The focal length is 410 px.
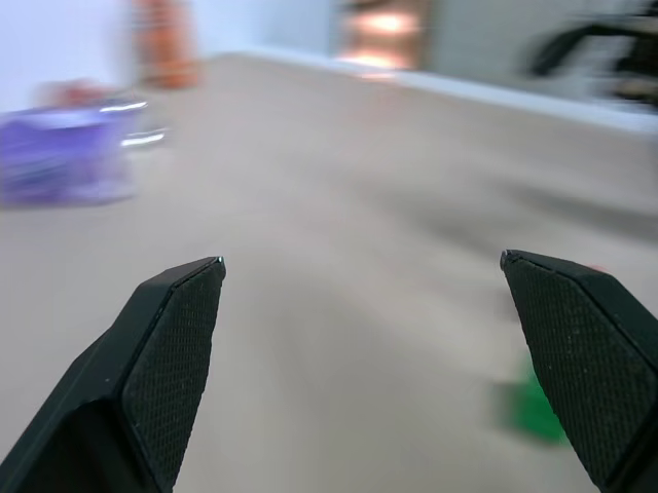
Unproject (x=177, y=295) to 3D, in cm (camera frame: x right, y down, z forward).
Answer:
(-2.8, 0.9, 7.5)

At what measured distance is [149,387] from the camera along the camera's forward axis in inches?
2.47

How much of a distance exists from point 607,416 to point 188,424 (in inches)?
2.86

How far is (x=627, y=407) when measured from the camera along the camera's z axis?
0.06m

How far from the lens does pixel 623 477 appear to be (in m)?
0.06

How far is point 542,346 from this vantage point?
0.08 metres

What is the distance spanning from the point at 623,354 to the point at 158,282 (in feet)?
0.26

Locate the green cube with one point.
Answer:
(534, 403)

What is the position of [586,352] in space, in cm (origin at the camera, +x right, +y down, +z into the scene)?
(4.5, 1.8, 7.0)

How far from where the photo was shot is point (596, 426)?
0.07 metres

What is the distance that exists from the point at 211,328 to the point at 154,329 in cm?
2.8

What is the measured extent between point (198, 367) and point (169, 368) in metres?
0.01

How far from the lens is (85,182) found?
1.224 ft

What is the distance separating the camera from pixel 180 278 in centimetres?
8.0

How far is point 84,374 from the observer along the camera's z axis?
5.9 cm
